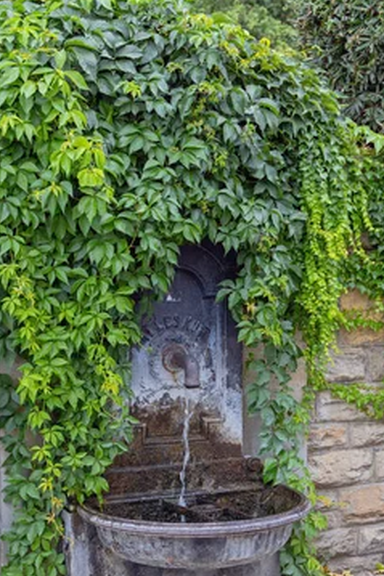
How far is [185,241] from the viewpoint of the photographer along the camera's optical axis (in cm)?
438

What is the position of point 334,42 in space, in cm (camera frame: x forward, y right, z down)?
(591, 88, -151)

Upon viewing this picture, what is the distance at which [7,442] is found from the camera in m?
4.09

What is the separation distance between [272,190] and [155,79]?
2.52 ft

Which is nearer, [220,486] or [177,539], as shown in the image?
[177,539]

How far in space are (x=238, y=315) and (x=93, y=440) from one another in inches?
35.9

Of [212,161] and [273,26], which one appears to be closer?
[212,161]

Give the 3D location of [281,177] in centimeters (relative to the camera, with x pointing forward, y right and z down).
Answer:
(444, 42, -52)

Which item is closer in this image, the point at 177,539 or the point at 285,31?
the point at 177,539

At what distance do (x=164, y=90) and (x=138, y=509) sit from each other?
1.84m

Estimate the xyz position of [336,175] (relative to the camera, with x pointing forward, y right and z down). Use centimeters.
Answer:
(450, 68, -53)

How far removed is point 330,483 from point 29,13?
2.74m

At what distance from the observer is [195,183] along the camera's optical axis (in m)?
4.10

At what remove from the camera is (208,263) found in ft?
14.9

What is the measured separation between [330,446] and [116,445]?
4.34ft

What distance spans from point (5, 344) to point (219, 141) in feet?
4.23

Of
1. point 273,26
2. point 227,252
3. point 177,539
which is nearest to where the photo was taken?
point 177,539

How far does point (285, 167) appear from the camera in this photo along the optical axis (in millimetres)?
4509

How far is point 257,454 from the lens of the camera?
469 centimetres

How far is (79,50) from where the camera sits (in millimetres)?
3883

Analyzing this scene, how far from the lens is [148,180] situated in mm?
4028

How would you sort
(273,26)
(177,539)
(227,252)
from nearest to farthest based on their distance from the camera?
(177,539) < (227,252) < (273,26)

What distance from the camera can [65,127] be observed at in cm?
379
